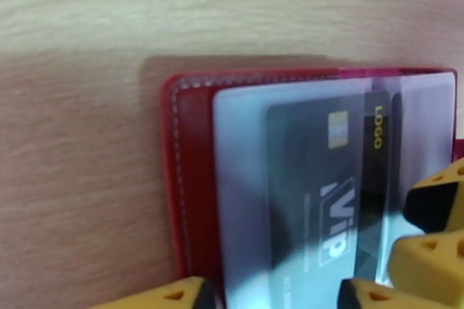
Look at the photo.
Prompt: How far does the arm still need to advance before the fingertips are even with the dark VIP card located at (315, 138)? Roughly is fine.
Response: 1 in

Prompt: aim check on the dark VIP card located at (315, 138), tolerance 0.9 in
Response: No

